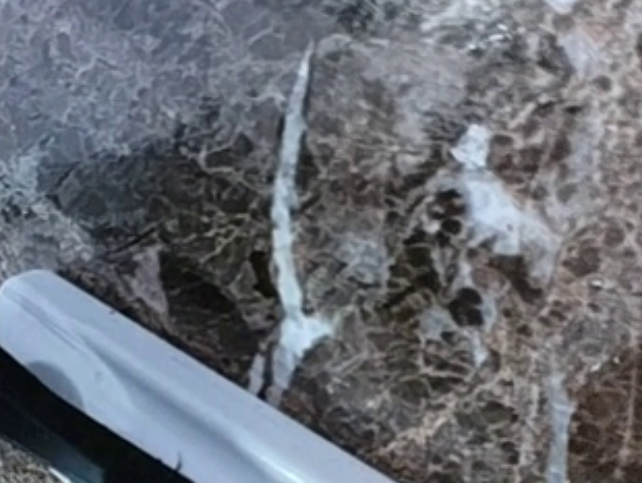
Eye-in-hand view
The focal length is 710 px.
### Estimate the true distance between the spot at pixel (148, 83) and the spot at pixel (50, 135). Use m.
Approx. 0.040 metres.

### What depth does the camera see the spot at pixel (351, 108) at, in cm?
Approx. 10.8 centimetres.

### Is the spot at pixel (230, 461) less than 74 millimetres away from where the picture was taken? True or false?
False.

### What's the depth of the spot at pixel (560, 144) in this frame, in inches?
Approx. 3.5 inches.

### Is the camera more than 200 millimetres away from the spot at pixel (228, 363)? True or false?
False.

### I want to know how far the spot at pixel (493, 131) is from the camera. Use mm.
Approx. 94 millimetres.

